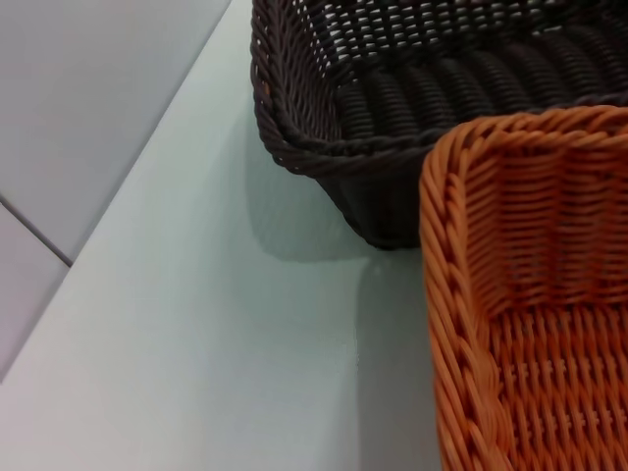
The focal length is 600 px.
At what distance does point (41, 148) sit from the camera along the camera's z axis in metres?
0.515

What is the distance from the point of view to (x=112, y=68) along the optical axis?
59.4 centimetres

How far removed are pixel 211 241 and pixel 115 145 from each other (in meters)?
0.162

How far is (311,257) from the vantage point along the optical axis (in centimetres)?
47.9

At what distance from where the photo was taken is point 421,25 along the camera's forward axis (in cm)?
57.1

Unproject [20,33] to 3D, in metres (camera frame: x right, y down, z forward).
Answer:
(-0.230, -0.164, 0.483)

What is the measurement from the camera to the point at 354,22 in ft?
1.898

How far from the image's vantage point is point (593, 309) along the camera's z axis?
0.380 m

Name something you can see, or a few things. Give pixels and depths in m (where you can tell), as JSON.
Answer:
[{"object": "table", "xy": [197, 335], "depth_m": 0.463}, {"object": "orange basket", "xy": [530, 285]}, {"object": "brown basket", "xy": [392, 109], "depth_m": 0.543}]

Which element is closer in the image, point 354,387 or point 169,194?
point 354,387

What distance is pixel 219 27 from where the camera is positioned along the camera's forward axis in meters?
0.757

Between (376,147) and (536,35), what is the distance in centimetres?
30.3

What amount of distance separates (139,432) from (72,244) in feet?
0.654

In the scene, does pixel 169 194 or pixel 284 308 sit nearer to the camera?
pixel 284 308

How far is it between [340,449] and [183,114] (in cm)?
39.3

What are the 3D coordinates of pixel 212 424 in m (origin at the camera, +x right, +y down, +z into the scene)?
(-0.066, 0.129, 0.415)

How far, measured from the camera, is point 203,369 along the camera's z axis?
443 mm
